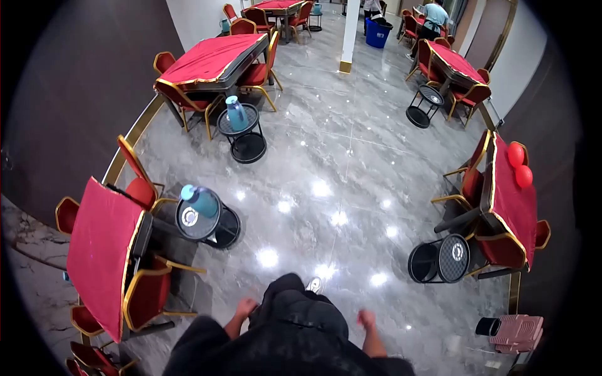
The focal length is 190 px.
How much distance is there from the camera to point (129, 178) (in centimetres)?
159.1

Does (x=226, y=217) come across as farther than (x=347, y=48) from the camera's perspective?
No

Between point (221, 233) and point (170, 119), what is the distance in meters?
1.673

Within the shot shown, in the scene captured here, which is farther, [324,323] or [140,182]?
[140,182]

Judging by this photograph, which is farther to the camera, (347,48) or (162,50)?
(347,48)

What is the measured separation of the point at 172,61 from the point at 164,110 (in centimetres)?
82.1

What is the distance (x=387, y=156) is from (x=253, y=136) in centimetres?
135.0

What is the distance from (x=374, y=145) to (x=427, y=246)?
1115mm

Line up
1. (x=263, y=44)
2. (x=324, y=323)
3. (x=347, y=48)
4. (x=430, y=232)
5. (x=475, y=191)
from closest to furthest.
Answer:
(x=324, y=323) < (x=475, y=191) < (x=430, y=232) < (x=263, y=44) < (x=347, y=48)

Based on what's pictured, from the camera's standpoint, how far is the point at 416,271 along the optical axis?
125.6 centimetres

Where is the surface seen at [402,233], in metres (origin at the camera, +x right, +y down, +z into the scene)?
(0.938, 0.415, 1.428)

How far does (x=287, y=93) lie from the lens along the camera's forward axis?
2.108 metres

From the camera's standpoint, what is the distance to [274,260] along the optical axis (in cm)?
137.9

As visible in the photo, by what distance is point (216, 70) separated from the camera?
1.270 metres

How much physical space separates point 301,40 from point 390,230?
10.716 ft

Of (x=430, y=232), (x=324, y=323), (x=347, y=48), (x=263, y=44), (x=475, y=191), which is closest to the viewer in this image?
(x=324, y=323)

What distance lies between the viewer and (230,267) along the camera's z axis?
1.337m

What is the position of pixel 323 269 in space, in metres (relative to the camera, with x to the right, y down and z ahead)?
(0.226, 0.631, 1.347)

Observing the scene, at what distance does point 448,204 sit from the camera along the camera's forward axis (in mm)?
1442

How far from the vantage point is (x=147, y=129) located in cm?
193.9

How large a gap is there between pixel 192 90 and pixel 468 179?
8.383 ft

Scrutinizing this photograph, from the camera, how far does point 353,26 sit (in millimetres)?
1528

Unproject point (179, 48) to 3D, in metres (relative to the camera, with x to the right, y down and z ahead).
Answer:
(-1.551, -1.860, 1.784)
